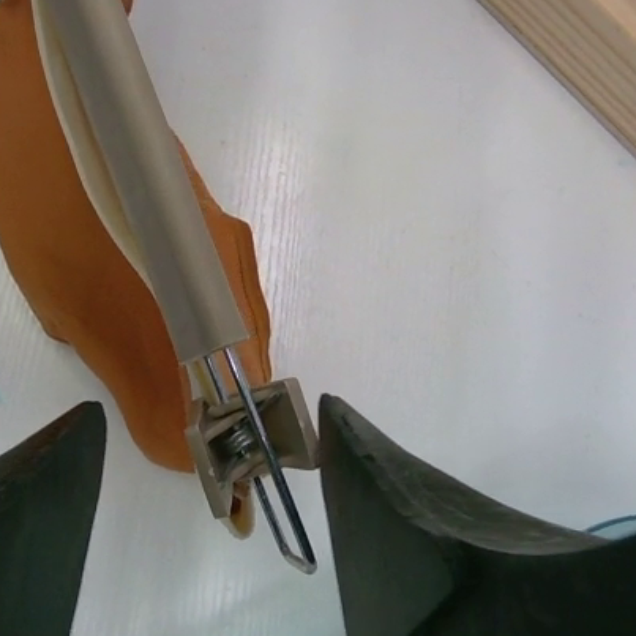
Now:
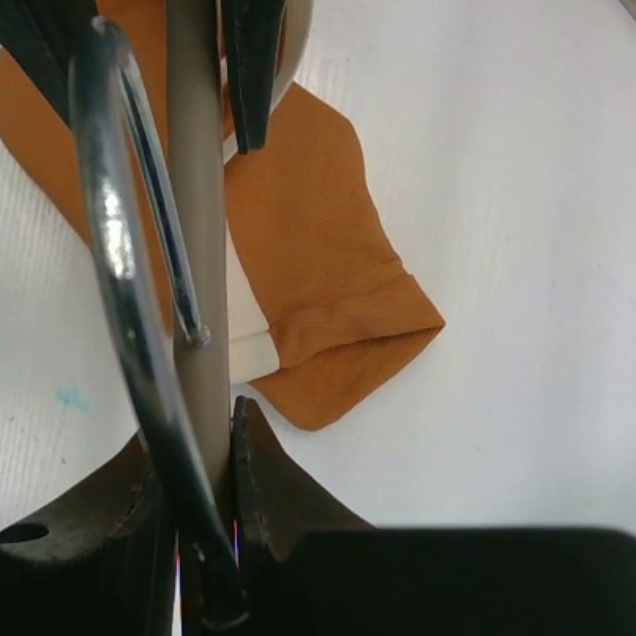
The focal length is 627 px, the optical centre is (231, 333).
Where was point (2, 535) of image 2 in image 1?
on the gripper
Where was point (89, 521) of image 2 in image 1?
on the gripper
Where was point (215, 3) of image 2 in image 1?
moved
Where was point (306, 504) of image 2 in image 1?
on the gripper
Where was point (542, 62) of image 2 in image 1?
[427, 72]
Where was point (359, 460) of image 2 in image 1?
hidden
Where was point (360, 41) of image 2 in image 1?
[257, 59]
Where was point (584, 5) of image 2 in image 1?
[463, 23]
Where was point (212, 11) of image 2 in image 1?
moved
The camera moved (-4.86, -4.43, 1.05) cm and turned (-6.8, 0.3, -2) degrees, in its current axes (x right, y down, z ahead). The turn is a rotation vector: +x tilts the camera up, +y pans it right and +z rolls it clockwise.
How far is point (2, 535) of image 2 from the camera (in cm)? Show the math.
Same point in image 1: it moves with the camera, so can't triangulate
Depth by eye ≈ 7.5 cm
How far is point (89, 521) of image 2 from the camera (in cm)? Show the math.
Same point in image 1: it moves with the camera, so can't triangulate
Depth by eye ≈ 7.9 cm
